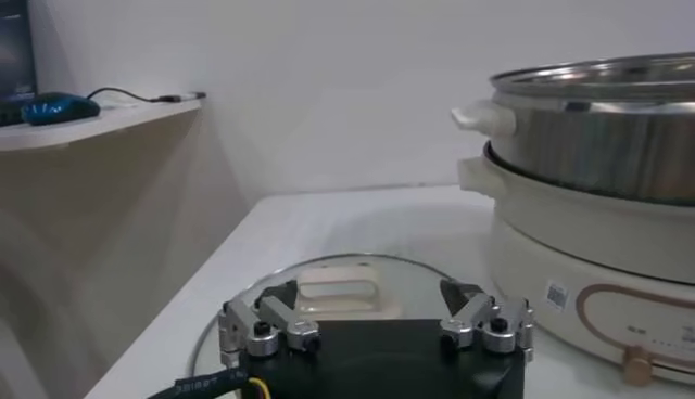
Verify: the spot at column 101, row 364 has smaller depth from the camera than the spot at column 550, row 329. No
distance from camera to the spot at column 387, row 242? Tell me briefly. Maybe 0.529 meters.
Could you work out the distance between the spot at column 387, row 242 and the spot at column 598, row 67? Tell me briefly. Roughly 0.341 meters.
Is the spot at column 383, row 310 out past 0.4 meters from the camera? No
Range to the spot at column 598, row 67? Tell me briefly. Around 0.420 meters.
